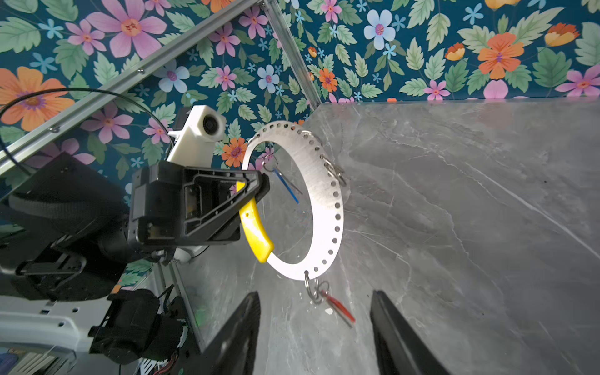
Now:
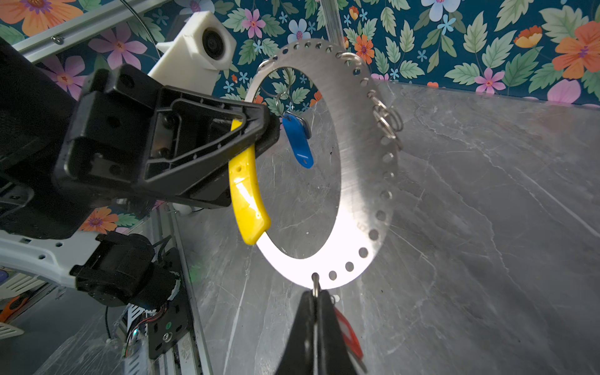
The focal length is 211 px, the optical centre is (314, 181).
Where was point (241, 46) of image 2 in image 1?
[218, 98]
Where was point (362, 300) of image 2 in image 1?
[352, 308]
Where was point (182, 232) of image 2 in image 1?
[184, 280]
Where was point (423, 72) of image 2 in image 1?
[381, 91]
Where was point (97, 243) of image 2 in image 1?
[109, 302]
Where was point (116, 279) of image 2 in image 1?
[127, 335]
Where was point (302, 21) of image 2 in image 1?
[269, 66]
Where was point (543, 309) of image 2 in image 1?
[499, 282]
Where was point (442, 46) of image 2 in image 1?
[391, 68]
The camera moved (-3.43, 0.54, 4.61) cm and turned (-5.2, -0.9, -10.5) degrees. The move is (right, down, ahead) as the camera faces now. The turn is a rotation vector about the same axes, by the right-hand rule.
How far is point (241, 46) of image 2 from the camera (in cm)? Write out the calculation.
Same point in image 1: (218, 98)
Lens distortion: small, but non-square pixels can throw off triangulation
Estimated depth ≈ 60.5 cm
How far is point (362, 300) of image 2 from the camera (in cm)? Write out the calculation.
Same point in image 1: (352, 308)
Lens distortion: small, but non-square pixels can throw off triangulation
Estimated depth ≈ 29.0 cm
